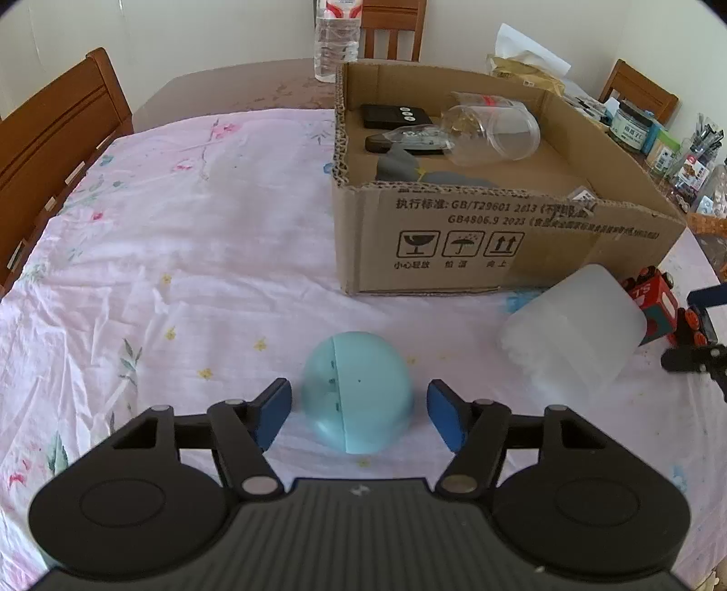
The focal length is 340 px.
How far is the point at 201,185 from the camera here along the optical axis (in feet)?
0.810

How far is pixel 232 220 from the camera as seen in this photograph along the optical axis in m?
0.222

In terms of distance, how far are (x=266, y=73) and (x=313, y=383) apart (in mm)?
533

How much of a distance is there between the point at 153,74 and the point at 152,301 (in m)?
1.328

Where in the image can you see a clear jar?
(495, 132)

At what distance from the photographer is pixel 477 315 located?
0.622 feet

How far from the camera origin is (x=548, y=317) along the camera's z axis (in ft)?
0.474

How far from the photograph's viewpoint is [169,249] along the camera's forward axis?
0.203m

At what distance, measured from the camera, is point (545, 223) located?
0.498 feet

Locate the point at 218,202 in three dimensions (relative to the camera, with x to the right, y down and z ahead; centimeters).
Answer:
(-10.7, -7.8, 23.3)

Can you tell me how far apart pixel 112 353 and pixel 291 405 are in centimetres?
11.7

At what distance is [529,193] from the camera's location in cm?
13.8

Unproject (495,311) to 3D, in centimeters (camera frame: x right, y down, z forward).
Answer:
(8.1, 0.4, 19.2)

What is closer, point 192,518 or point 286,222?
point 192,518

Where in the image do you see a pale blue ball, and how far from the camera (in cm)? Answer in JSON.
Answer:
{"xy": [358, 396], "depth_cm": 13.2}

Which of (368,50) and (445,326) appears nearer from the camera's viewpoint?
(445,326)

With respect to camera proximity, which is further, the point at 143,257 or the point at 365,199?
the point at 143,257

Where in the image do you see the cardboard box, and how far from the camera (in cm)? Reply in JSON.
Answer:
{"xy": [454, 237], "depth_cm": 15.8}

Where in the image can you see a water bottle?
[336, 41]

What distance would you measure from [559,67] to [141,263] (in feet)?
1.942

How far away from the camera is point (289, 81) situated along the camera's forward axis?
41.6cm
